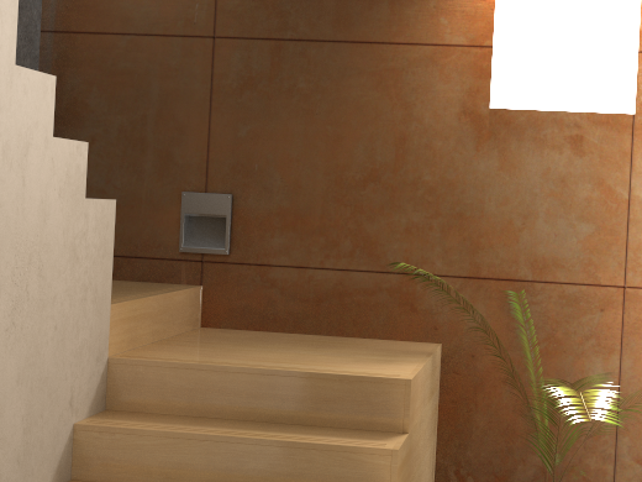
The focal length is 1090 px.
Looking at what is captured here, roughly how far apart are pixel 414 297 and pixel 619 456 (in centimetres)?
107

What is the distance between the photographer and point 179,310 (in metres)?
4.53

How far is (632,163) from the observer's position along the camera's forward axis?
14.5 feet

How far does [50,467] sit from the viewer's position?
346 cm

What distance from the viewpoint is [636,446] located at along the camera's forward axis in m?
4.44

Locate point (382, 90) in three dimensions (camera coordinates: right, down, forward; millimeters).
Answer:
(260, -637, 4629)

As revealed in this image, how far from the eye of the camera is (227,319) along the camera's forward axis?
15.7ft

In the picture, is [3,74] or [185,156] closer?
[3,74]

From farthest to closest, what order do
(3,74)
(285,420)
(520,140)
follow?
(520,140) → (285,420) → (3,74)

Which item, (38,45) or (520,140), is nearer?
(520,140)

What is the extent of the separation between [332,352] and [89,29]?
1860mm

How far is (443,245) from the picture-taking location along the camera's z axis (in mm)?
4588

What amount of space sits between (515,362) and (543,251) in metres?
0.48

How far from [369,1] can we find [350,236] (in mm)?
1002

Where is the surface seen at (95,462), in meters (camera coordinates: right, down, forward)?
(-0.71, 0.71, 3.59)

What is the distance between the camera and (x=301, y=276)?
15.5ft

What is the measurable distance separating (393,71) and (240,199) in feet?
2.82

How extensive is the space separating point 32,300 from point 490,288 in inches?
79.0

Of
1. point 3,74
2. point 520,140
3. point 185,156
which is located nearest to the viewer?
point 3,74

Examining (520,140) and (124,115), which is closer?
(520,140)

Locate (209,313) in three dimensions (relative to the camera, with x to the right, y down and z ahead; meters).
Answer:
(-0.48, 0.31, 4.81)

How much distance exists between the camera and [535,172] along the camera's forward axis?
4502 mm

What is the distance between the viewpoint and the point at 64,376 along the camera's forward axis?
3.52 m
